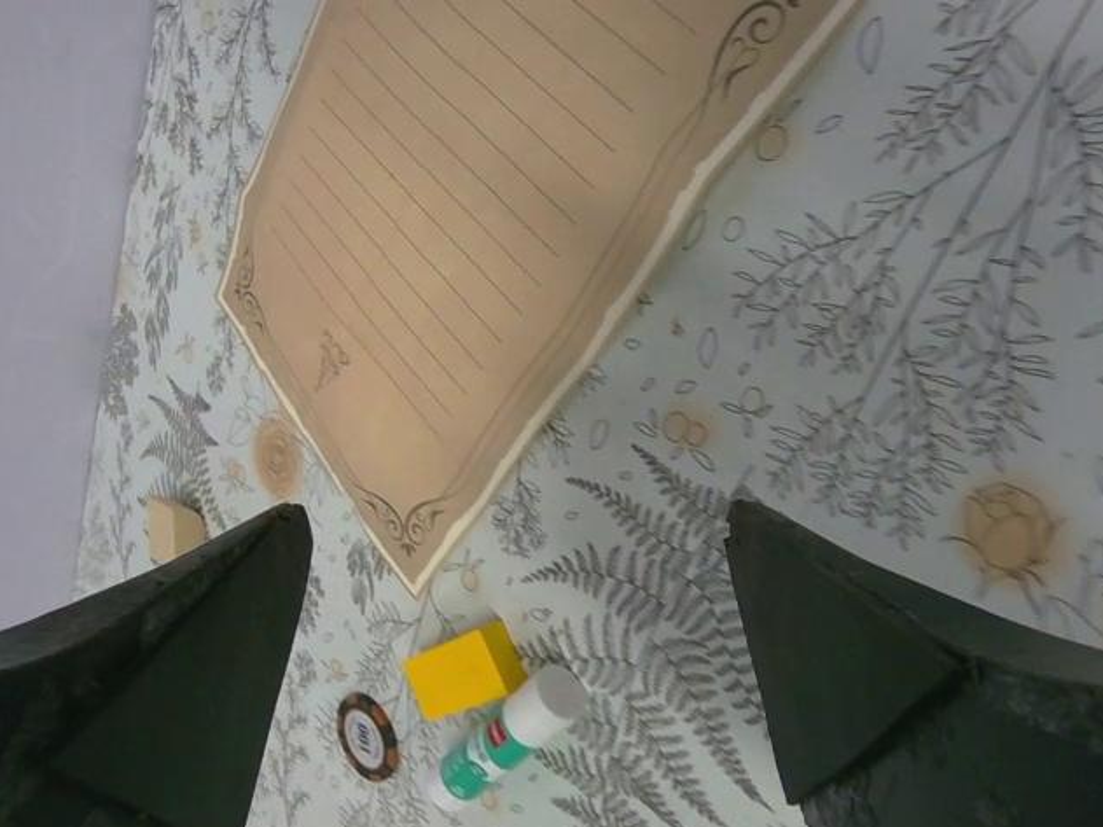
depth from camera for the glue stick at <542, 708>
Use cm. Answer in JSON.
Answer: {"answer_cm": 23.9}
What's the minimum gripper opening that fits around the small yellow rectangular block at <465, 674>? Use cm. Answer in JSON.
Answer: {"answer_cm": 2.4}
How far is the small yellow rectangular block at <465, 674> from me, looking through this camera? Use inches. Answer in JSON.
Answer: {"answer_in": 10.7}
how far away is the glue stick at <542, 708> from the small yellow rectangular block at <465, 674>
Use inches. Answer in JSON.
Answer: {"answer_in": 1.7}
